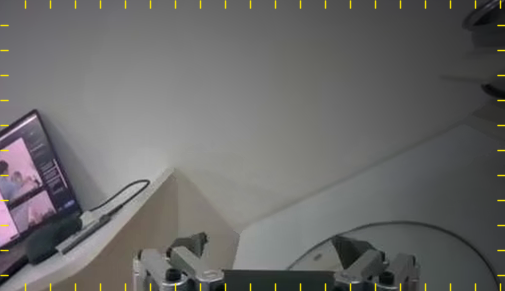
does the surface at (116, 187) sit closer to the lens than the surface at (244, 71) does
nope

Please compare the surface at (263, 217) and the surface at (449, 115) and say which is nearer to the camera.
the surface at (449, 115)

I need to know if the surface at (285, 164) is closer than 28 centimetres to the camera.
nope

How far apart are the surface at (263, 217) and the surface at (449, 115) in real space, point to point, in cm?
42.9 centimetres

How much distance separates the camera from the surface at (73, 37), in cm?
66.2 centimetres

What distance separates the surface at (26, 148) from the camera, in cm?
71.2 centimetres

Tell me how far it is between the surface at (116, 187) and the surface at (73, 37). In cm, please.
32.5 centimetres

